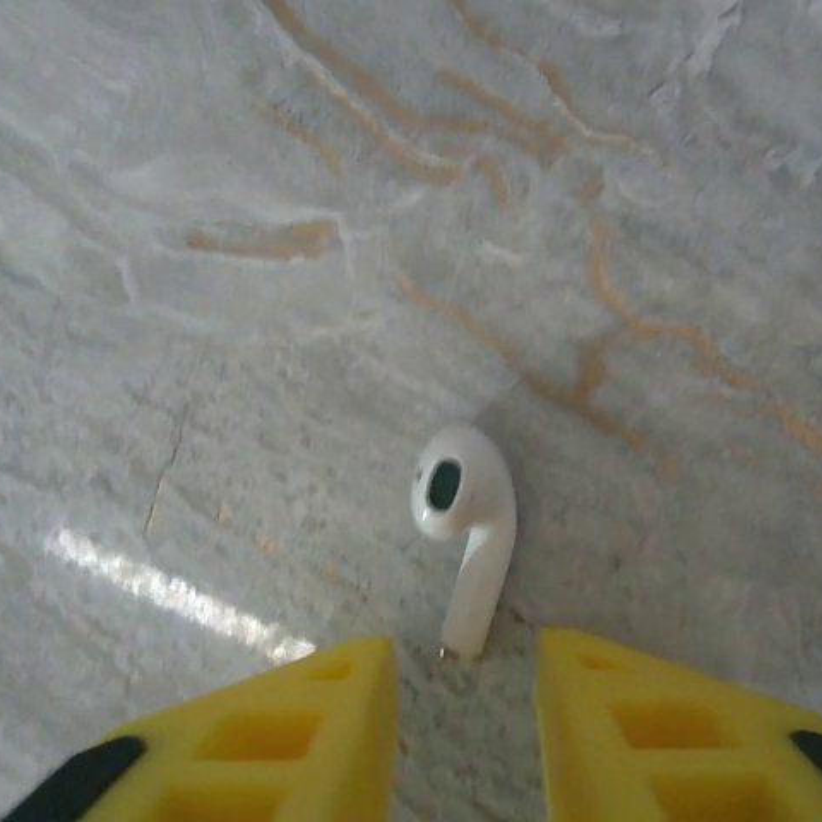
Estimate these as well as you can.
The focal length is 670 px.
Prompt: What is the separation between the fingertips and the white earbud near [463, 487]?
Response: It's 26 millimeters.

